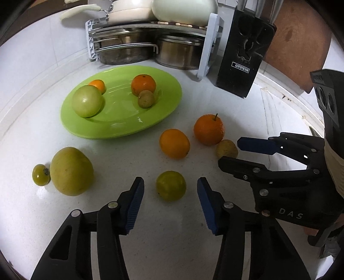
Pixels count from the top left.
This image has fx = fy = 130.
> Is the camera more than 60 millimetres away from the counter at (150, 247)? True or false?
True.
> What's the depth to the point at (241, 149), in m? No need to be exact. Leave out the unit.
0.16
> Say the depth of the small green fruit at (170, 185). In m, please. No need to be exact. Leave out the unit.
0.12
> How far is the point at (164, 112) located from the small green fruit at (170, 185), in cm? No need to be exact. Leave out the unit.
10
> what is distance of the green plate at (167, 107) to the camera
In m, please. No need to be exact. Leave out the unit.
0.19
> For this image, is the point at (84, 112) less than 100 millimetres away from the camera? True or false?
False.
